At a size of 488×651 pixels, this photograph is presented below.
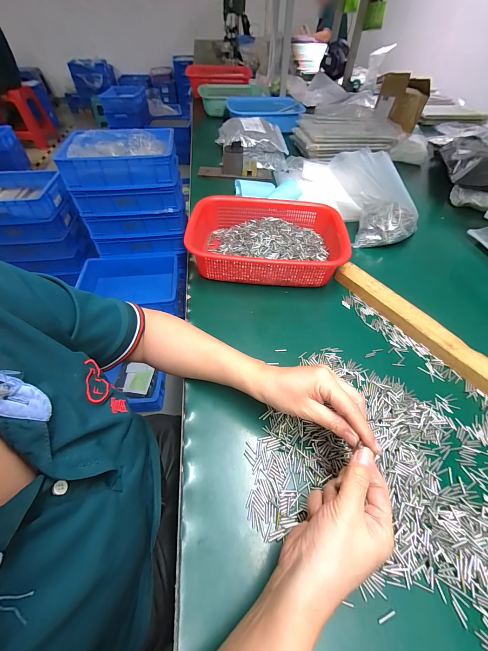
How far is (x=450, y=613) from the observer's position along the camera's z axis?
24.0cm

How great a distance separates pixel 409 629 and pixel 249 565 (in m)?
0.144

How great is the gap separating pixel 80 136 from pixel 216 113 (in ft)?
1.809

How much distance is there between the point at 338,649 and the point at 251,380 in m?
0.231

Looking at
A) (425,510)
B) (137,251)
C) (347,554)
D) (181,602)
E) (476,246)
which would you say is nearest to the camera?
(347,554)

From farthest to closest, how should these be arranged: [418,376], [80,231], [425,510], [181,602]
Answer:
[80,231]
[418,376]
[425,510]
[181,602]

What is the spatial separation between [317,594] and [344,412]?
0.437 feet

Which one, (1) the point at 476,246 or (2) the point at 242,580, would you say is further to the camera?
(1) the point at 476,246

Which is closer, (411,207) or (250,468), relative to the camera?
(250,468)

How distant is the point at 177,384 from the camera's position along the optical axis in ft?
4.504

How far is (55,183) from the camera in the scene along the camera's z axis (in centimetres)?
127.1

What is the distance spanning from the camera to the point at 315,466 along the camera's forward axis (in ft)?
1.017

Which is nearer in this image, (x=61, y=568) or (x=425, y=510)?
(x=61, y=568)

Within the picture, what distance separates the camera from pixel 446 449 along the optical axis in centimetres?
32.8

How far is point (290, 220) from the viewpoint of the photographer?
580mm

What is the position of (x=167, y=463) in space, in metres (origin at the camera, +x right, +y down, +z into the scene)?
(-0.130, 0.235, 0.458)

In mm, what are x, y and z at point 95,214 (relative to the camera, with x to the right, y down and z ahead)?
(-592, -440, 1057)

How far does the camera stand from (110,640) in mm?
305

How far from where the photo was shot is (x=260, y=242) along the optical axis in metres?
0.518

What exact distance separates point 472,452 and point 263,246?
42.8 cm

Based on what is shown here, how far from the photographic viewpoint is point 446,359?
0.395m

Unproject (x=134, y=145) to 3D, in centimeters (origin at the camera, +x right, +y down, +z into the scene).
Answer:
(-43.7, -71.7, 105.7)

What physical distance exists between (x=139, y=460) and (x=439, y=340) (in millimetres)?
441
